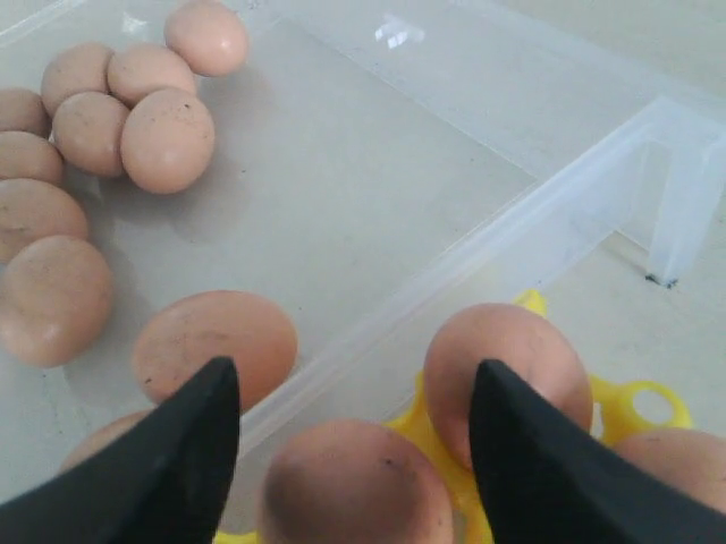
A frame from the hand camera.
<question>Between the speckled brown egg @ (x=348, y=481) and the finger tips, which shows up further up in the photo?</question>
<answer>In the photo, the finger tips appear further up.</answer>
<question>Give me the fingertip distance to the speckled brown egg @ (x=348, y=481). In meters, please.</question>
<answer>0.016 m away.</answer>
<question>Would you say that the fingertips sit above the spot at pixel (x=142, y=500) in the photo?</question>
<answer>Yes.</answer>
